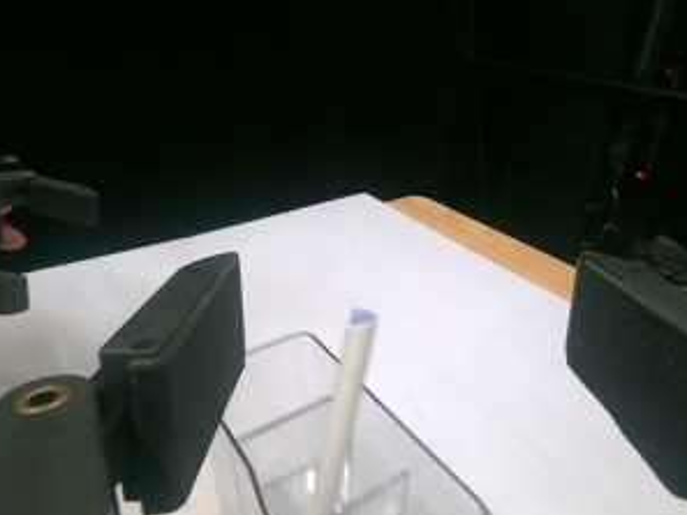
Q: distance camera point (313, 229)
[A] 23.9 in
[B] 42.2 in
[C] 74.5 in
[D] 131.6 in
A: A
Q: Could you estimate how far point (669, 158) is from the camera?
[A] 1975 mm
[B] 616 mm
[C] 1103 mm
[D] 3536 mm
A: A
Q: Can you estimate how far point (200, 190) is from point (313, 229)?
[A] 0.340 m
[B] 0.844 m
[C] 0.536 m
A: C
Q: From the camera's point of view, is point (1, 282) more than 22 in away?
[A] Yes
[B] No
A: B
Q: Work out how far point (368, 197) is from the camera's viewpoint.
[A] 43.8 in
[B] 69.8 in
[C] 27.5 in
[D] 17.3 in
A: C
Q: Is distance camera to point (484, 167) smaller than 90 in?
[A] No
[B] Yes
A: B
